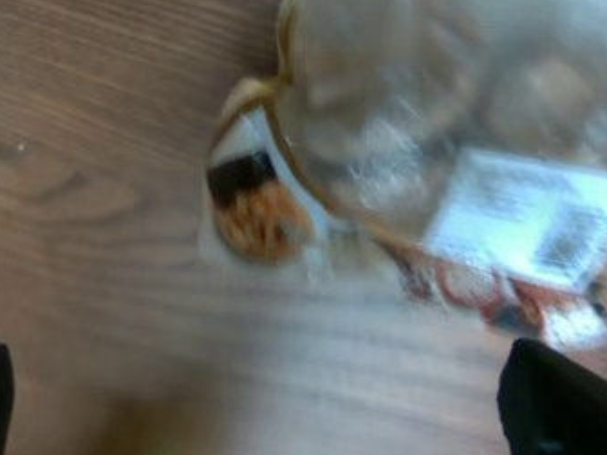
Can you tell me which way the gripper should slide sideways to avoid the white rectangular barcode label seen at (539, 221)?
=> left
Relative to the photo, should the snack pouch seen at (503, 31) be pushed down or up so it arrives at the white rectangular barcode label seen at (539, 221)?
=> down
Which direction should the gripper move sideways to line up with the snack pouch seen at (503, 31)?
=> right
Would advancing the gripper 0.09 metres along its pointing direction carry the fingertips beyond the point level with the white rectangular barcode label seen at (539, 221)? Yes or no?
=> Yes.
